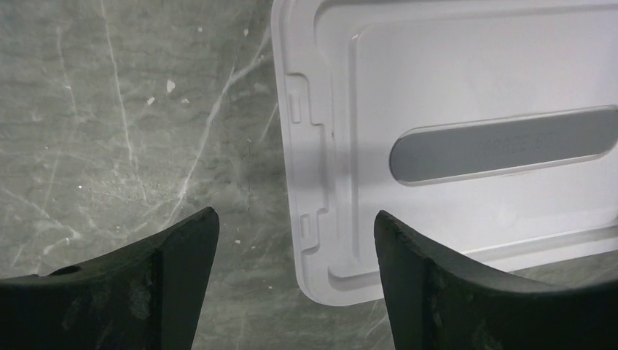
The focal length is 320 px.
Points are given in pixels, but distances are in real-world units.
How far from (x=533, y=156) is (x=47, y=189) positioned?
1.030ft

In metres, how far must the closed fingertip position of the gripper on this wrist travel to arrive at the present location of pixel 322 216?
0.064

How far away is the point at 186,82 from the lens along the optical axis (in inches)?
6.55

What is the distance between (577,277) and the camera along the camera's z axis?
0.934 ft

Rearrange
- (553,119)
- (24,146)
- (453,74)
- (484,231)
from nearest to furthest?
1. (24,146)
2. (453,74)
3. (553,119)
4. (484,231)

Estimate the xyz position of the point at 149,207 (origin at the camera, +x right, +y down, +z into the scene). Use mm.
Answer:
(-94, 18, 185)

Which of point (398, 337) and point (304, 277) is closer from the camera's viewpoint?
point (398, 337)

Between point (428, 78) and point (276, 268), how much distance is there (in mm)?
159

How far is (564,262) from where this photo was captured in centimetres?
27.5

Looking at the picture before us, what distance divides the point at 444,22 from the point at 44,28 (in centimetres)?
20.8

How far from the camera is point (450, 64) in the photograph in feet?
0.627

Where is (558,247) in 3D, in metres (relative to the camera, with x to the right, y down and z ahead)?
(0.214, 0.060, 0.266)

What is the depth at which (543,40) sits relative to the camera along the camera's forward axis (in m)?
0.197

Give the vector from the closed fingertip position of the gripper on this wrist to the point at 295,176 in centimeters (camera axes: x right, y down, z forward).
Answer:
(-0.2, -1.8, 4.7)

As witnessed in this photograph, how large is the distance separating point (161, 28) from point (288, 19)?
6.4 centimetres

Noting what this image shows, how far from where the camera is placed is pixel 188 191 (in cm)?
18.7

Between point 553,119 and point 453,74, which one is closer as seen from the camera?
point 453,74

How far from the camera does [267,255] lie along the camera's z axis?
213 mm

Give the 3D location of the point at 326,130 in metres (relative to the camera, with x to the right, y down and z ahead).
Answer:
(0.011, -0.028, 0.190)

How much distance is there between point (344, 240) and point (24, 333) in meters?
0.185

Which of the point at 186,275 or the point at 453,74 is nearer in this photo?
the point at 186,275

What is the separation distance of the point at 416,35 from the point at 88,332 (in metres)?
0.196

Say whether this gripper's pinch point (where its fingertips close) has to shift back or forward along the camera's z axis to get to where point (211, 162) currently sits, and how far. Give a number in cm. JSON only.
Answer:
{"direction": "forward", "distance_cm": 3.4}

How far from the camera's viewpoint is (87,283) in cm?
6.2

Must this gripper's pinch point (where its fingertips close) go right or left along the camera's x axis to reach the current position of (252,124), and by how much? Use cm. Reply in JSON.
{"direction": "left", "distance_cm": 2.6}

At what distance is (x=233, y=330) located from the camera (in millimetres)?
230

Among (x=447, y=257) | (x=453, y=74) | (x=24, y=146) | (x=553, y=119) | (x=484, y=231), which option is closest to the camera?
(x=447, y=257)
